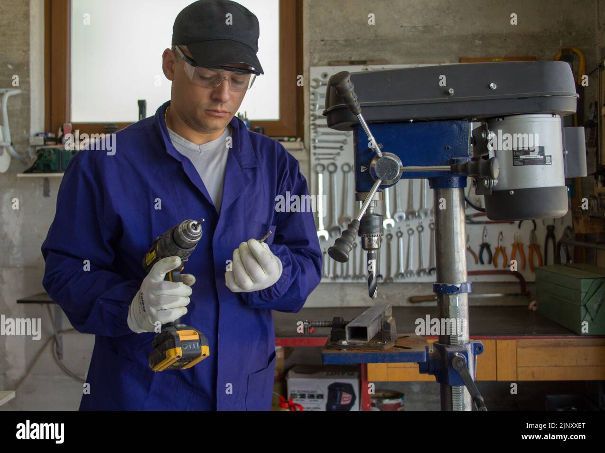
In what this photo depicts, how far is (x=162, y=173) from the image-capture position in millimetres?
1290

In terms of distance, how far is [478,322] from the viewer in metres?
2.66

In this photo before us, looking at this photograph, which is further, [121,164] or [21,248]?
[21,248]

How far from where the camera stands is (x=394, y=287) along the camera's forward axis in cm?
312

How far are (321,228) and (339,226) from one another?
11 cm

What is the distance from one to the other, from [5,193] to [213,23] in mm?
2564

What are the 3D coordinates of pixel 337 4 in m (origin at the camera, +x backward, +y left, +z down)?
(-3.08, -0.20, -1.26)

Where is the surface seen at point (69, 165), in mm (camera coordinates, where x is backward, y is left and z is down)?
(-1327, 572, -151)

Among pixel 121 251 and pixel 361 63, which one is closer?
pixel 121 251

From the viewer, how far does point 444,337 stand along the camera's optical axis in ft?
3.60

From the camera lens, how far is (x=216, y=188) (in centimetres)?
134

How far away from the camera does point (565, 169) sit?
111 cm

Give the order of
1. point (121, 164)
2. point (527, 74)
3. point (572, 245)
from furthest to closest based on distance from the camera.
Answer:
point (572, 245) > point (121, 164) > point (527, 74)

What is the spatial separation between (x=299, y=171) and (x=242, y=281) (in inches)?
17.1

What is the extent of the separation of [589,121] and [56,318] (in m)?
3.13

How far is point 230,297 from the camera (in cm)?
129

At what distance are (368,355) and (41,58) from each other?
3.03m

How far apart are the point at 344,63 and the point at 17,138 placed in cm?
197

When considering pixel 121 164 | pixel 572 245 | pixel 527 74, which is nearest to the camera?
pixel 527 74

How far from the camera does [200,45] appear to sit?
47.6 inches

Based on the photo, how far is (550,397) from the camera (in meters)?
2.74

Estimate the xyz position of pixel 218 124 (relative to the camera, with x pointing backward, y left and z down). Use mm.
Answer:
(-1291, 199, -243)
